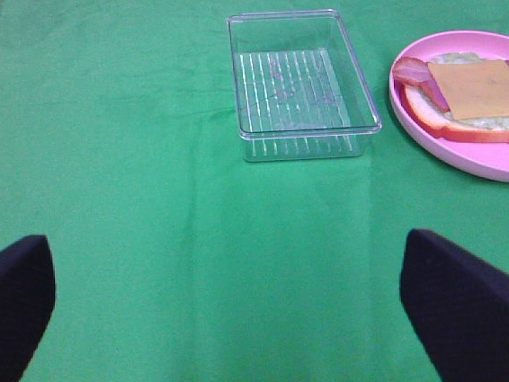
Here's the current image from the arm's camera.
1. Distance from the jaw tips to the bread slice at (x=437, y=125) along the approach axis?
0.324 metres
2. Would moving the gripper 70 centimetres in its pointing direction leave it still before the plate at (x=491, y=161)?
no
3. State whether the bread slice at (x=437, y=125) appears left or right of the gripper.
right
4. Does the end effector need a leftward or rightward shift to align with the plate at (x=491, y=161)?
right
